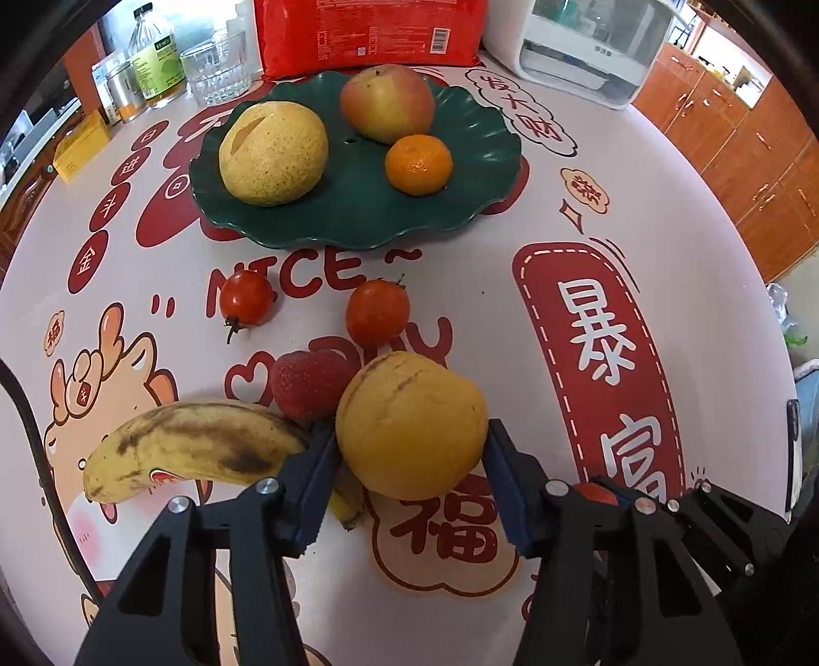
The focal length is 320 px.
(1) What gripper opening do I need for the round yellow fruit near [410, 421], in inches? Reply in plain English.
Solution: To grasp the round yellow fruit near [410, 421], the gripper must open about 2 inches.
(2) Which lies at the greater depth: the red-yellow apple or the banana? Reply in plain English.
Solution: Between the banana and the red-yellow apple, the one that lies farther from the camera is the red-yellow apple.
